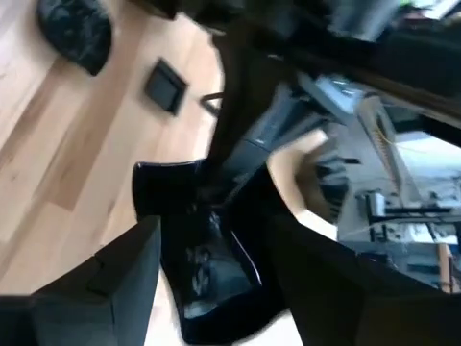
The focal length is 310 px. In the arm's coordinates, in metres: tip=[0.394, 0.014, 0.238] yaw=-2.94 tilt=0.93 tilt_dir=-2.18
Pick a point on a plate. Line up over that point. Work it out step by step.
Plate: pixel (207, 259)
Where the gripper would land: (13, 236)
Gap right in the picture ≈ 0.045 m
Gap up in the picture ≈ -0.014 m
Picture right, in the arm's axes = (cos(yaw), sin(yaw)) = (cos(-2.94), sin(-2.94)) = (-0.980, -0.200)
Picture up, in the arm's axes = (-sin(yaw), cos(yaw)) = (0.200, -0.980)
Move = gap right × picture right + gap up × picture up = 0.045 × (-0.980, -0.200) + (-0.014) × (0.200, -0.980) = (-0.047, 0.005) m
Target = tip + move = (0.394, 0.014) + (-0.047, 0.005) = (0.347, 0.019) m
Distance to move = √((-0.047)² + 0.005²) = 0.047 m
Already lined up (within 0.02 m)? 0.047 ≥ 0.02, so no
